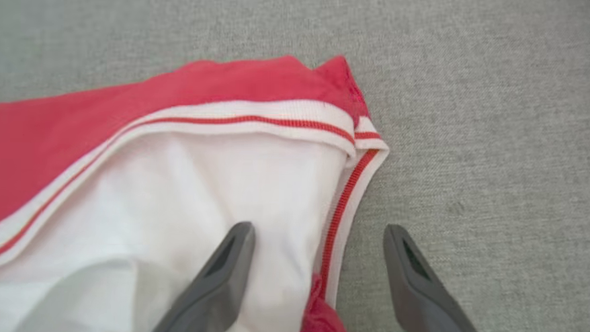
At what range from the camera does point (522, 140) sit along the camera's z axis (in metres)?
0.128

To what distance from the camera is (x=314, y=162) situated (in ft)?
0.361

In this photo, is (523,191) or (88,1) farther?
(88,1)

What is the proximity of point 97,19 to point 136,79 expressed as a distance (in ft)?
0.199

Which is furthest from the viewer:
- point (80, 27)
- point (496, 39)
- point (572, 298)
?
point (80, 27)

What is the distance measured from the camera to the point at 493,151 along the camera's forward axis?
128 millimetres

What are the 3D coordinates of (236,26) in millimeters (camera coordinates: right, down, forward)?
(-30, -72, 177)

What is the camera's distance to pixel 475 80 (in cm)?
14.1

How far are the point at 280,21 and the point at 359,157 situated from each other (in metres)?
0.087

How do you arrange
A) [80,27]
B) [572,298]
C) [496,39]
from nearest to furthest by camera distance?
[572,298]
[496,39]
[80,27]

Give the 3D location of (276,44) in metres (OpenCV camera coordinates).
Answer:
(-0.009, -0.059, 0.167)

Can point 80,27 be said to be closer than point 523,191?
No

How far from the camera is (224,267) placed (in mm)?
85

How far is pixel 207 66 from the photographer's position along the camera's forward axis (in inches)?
5.14

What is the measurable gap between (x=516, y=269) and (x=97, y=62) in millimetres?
222

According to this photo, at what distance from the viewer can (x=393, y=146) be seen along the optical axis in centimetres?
13.6

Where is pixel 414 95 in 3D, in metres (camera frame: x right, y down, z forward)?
(0.052, -0.031, 0.143)

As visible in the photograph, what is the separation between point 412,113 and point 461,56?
0.121ft

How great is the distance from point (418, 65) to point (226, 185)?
3.97 inches

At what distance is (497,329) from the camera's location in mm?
107

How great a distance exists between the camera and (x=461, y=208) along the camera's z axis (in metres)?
0.123

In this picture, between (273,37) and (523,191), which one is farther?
(273,37)

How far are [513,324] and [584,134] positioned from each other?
82mm
